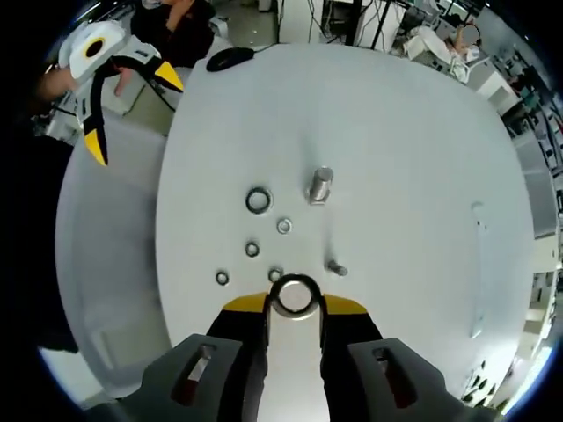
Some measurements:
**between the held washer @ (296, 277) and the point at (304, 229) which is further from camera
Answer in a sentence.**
Given the held washer @ (296, 277) and the point at (304, 229), the farther one from the lens is the point at (304, 229).

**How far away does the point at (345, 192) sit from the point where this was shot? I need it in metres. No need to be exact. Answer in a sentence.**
In camera coordinates, the point at (345, 192) has a depth of 0.24 m.

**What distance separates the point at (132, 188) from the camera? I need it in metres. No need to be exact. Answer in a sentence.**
The estimated depth of the point at (132, 188) from the camera is 0.23 m.

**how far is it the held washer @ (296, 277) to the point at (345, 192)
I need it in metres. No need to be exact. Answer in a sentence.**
From the held washer @ (296, 277) to the point at (345, 192) it is 0.16 m.

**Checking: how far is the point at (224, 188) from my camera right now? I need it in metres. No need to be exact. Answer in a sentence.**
In this image, the depth of the point at (224, 188) is roughly 0.25 m.

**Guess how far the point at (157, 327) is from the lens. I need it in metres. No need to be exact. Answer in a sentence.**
In camera coordinates, the point at (157, 327) has a depth of 0.21 m.

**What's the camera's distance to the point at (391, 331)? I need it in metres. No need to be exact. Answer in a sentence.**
The point at (391, 331) lies at roughly 0.20 m from the camera.

